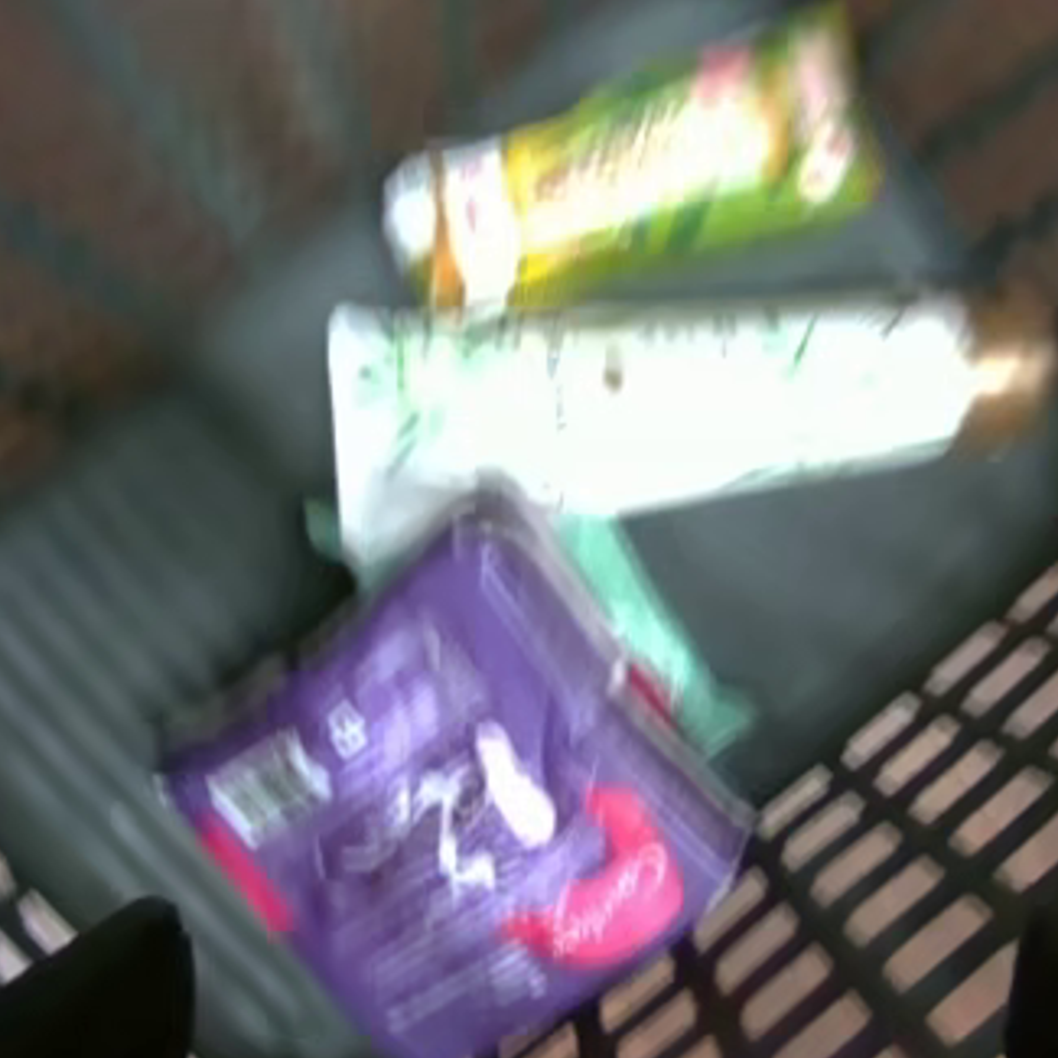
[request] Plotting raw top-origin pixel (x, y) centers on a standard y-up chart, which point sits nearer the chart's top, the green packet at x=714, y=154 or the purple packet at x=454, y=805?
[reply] the purple packet
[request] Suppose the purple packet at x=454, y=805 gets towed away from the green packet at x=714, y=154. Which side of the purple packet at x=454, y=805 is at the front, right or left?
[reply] left
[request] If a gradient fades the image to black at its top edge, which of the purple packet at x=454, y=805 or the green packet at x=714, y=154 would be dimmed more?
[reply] the green packet
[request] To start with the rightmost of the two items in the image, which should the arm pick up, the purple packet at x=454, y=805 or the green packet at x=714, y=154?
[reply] the green packet
